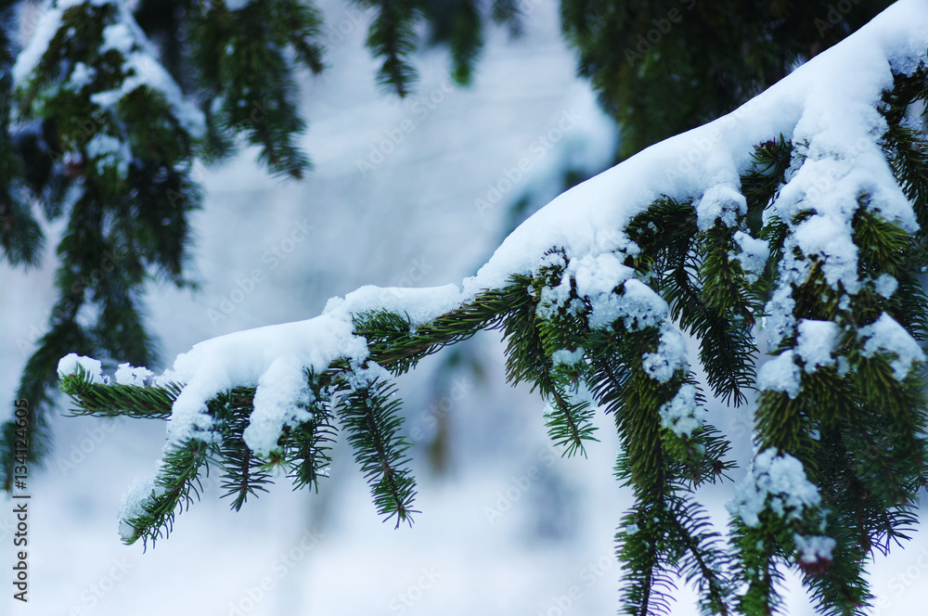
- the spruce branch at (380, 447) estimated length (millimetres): 83
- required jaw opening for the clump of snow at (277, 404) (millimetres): 33
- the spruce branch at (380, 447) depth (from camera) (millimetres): 354
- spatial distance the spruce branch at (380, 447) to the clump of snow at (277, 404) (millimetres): 71
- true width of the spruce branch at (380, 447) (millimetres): 32
